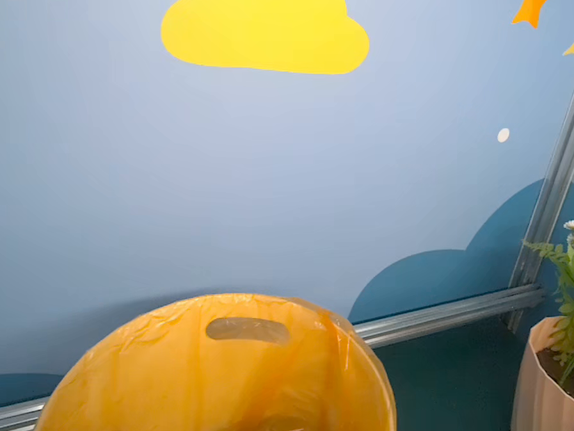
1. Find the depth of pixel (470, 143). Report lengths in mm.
663
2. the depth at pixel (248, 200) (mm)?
580
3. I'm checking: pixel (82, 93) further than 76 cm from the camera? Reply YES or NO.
NO
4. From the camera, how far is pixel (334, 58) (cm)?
51.8
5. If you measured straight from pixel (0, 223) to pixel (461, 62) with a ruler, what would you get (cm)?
58.8
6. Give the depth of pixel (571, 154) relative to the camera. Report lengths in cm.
72.2
